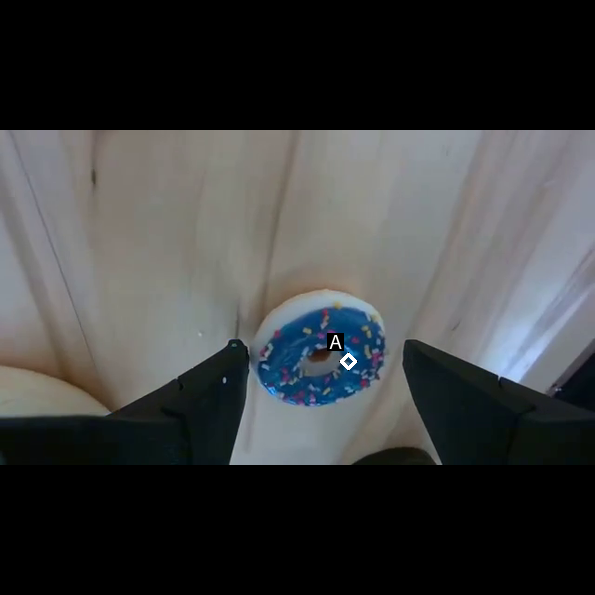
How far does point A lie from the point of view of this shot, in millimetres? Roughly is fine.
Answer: I'd say 102 mm.
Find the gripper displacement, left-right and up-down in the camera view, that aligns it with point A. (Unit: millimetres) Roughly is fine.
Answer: 7 mm to the right and 0 mm down, then it's aligned.
